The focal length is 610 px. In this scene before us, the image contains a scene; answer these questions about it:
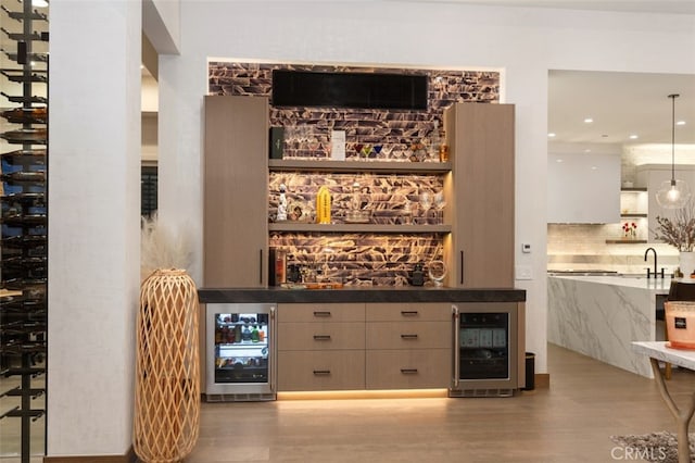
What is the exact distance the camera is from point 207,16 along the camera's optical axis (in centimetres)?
538

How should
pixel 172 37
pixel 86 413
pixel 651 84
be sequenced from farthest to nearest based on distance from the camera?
pixel 651 84 > pixel 172 37 > pixel 86 413

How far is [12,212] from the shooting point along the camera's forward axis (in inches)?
143

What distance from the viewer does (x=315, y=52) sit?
17.9 feet

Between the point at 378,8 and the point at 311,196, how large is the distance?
1.79m

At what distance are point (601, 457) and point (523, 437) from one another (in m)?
0.52

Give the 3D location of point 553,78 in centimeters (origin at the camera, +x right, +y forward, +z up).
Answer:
(201, 600, 149)

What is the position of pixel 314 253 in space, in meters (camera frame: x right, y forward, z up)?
(-0.30, 5.63, -0.20)

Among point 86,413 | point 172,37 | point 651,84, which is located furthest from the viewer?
point 651,84

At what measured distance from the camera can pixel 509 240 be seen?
5305 millimetres

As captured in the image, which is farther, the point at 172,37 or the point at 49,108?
the point at 172,37

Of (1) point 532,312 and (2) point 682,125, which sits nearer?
(1) point 532,312

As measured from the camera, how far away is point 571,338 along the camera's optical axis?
735 centimetres

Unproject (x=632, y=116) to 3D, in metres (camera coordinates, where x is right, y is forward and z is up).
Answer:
(3.61, 7.79, 1.45)

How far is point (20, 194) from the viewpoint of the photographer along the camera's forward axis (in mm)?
3520

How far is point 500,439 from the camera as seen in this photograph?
3979 mm

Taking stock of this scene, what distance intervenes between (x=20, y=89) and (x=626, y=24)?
5.32 m

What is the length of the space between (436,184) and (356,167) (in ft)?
2.68

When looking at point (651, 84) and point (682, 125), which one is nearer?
point (651, 84)

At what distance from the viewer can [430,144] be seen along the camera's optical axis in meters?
5.69

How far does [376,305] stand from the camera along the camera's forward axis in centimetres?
503

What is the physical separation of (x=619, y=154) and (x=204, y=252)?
23.5 feet

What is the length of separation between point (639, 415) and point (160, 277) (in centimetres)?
354
